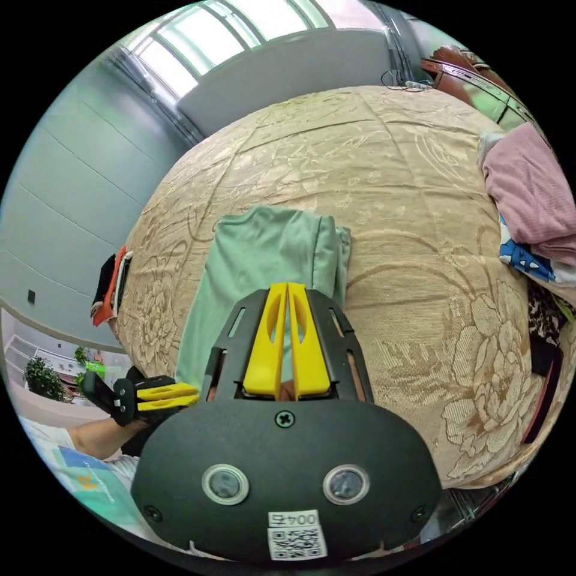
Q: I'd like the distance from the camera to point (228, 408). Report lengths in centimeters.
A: 4.8
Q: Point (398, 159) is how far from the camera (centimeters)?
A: 27.6
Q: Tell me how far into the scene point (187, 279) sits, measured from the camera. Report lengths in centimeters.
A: 40.1
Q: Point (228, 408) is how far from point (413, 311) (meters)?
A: 0.241
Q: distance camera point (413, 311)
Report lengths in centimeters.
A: 19.3
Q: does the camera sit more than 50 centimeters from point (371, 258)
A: no
